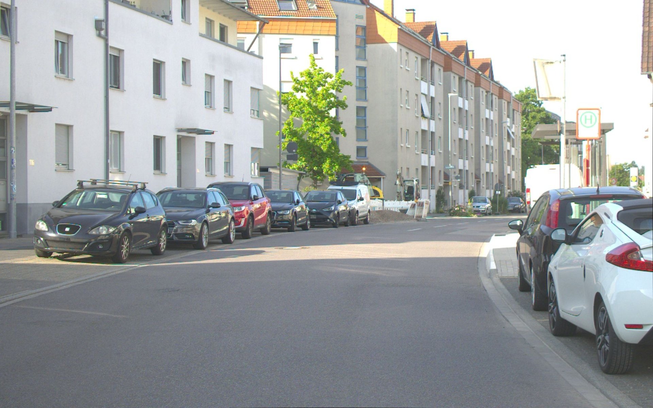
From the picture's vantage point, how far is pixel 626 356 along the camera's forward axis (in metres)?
8.91

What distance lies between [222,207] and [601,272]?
764 inches

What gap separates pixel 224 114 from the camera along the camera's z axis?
48420mm

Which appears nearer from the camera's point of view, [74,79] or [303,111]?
[74,79]

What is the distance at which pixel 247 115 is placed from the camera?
5145cm

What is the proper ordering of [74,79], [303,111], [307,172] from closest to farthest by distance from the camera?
[74,79] < [307,172] < [303,111]

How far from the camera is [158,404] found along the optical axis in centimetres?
794

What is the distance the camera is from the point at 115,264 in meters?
21.5

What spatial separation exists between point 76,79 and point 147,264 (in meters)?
14.6

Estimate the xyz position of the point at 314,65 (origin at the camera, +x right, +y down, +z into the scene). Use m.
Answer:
(-0.65, -8.79, 76.59)

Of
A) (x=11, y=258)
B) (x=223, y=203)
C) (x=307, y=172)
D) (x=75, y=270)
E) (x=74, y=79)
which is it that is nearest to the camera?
(x=75, y=270)

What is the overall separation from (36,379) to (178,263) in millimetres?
12950

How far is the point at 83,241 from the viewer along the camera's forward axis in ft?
71.4

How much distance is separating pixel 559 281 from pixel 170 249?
46.5 ft

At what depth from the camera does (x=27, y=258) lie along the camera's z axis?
862 inches

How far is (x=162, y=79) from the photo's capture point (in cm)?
4178

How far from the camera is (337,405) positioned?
802 cm

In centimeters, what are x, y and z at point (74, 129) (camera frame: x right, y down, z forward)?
(-756, -214, 3534)

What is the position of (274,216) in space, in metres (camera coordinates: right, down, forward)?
(-1.49, 0.49, 34.76)

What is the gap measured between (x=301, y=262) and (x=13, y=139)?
14.4 metres

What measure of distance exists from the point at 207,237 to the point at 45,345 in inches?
643

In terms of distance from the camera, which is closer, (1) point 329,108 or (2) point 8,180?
(2) point 8,180
